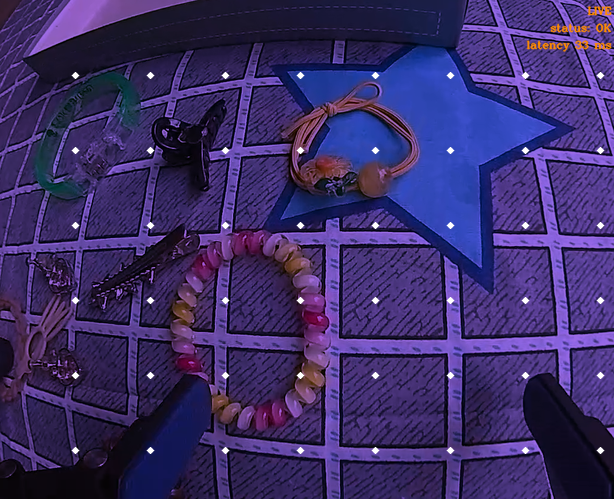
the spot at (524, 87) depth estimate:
139mm
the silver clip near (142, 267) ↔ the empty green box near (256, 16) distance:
127mm
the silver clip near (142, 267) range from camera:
144mm
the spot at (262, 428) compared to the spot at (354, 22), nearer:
The spot at (262, 428)
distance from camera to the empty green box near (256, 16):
156mm
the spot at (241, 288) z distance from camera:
139mm
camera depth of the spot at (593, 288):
112mm
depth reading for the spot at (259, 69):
168mm
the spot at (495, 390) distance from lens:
111mm
